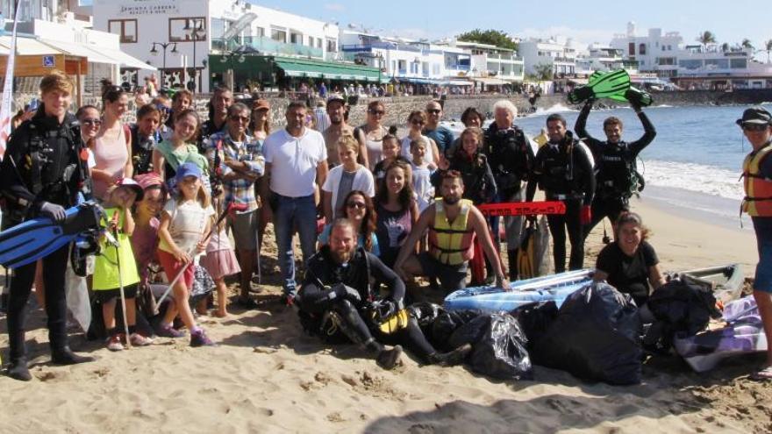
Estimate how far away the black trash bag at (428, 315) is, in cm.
583.6
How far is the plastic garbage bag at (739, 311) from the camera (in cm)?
581.2
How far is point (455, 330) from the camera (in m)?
5.70
